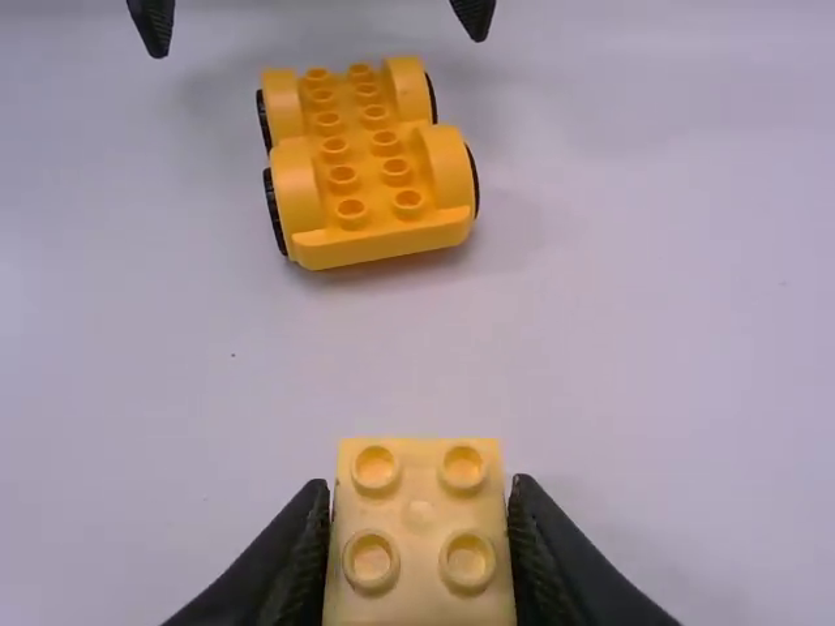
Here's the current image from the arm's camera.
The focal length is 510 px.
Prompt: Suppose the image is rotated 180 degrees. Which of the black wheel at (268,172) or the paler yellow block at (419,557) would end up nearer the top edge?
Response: the paler yellow block

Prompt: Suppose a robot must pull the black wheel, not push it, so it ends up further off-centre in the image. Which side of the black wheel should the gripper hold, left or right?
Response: left

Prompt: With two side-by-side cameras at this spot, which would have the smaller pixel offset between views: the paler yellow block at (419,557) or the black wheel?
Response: the black wheel

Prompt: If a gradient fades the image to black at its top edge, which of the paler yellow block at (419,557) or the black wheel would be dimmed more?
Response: the black wheel

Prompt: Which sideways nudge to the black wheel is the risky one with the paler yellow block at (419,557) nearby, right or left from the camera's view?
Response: right

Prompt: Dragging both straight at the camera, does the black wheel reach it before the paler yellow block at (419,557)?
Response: no

